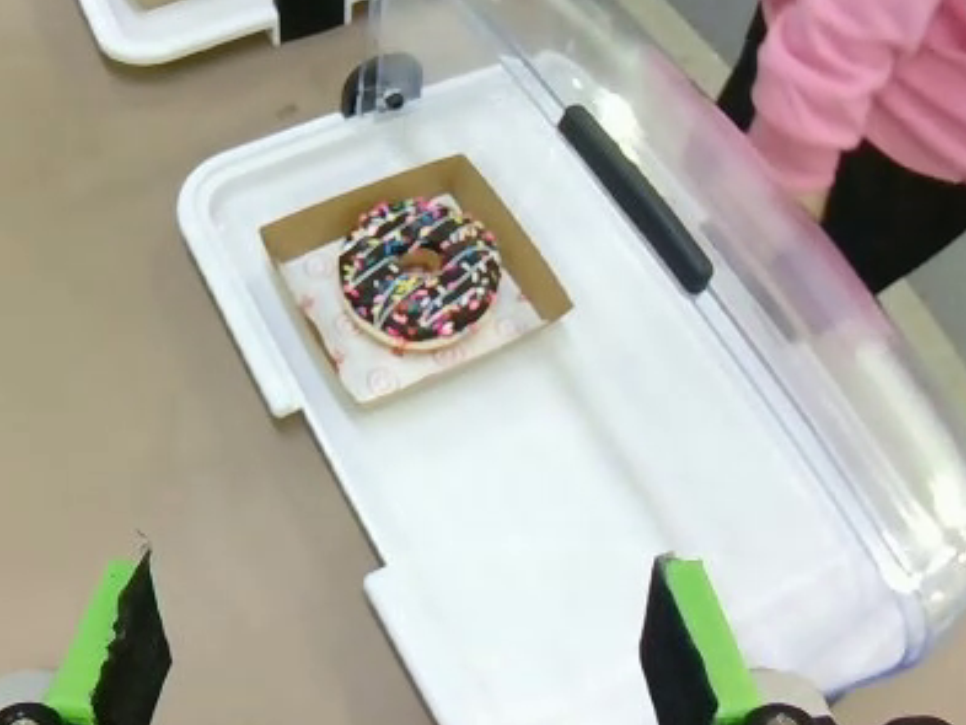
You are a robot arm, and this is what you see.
The cardboard box located at (303,239): how wide? Report lengths in millimetres. Reply in plain English.

Looks like 138 mm.

Let me know the depth of the cardboard box located at (303,239). Report lengths in millimetres. Reply in plain English.

Looks like 529 mm.

